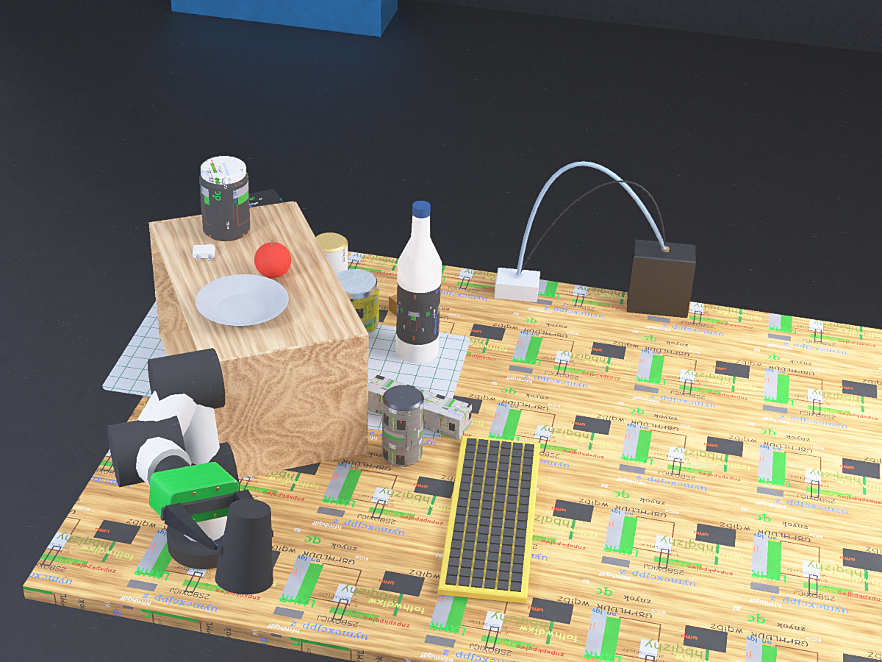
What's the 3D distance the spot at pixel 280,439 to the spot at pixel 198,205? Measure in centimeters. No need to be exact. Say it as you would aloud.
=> Two hundred seventeen centimetres.
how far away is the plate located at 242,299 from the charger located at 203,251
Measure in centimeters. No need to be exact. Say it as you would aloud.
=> Fifteen centimetres.
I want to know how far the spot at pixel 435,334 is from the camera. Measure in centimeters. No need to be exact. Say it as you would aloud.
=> Two hundred sixty-four centimetres.
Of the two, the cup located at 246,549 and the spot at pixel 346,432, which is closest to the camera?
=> The cup located at 246,549.
